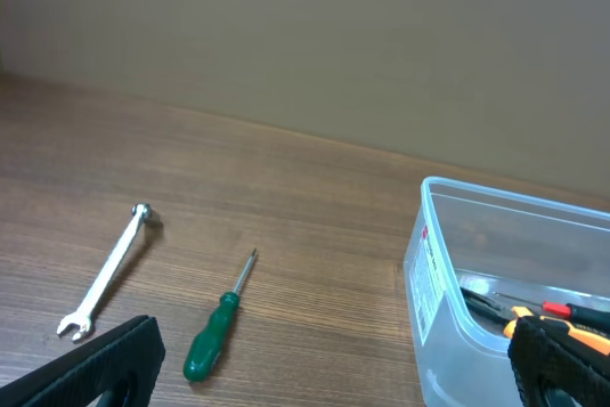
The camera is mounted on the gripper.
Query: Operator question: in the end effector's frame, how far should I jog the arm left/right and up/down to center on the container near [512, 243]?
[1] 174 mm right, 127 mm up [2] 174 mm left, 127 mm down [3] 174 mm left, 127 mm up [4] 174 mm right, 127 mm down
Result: 4
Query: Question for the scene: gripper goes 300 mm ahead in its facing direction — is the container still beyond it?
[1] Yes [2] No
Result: 2
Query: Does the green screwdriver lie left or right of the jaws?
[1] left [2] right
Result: 1
